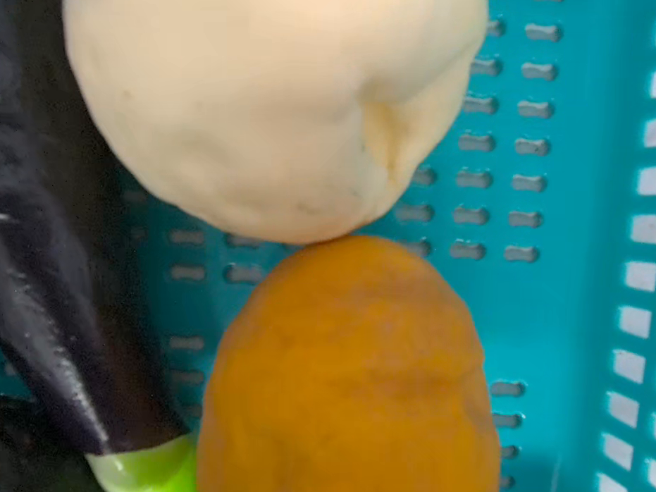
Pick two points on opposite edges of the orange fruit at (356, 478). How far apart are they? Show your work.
Actual span ≈ 5.4 cm
Opposite edges: (198, 478), (498, 478)
Apparent span = 498 − 198 = 300 px
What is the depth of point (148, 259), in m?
0.127
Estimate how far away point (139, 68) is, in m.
0.072
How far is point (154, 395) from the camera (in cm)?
11.3
